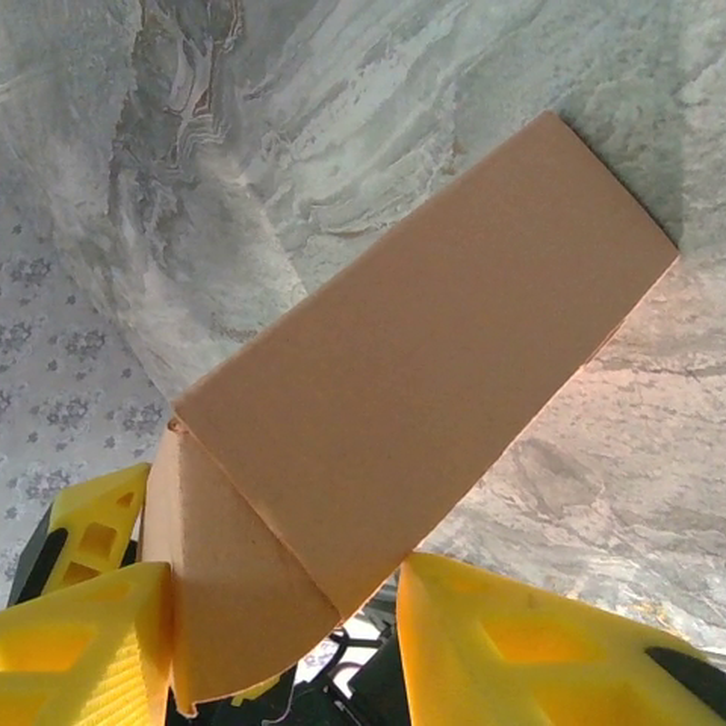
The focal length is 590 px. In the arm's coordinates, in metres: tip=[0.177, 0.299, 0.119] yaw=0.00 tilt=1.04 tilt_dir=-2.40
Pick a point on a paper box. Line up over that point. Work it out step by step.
Paper box: at (315, 457)
Spot straight below the gripper: (658, 260)
Error right in the picture ≈ -0.009 m
Error up in the picture ≈ 0.016 m (measured in the arm's xy plane; from this camera angle, the point appears below the landing spot)
Picture right, in the arm's axes = (cos(yaw), sin(yaw)) = (cos(0.00), sin(0.00)) = (1.000, 0.000)
Picture up, in the arm's axes = (-sin(yaw), cos(yaw)) = (0.000, 1.000)
Move = error right × picture right + error up × picture up = -0.009 × (1.000, 0.000) + 0.016 × (0.000, 1.000) = (-0.009, 0.016) m
New position = tip + move = (0.177, 0.299) + (-0.009, 0.016) = (0.168, 0.315) m
Distance to move = √((-0.009)² + 0.016²) = 0.018 m
Already lined up (within 0.02 m)? 0.018 < 0.02, so yes
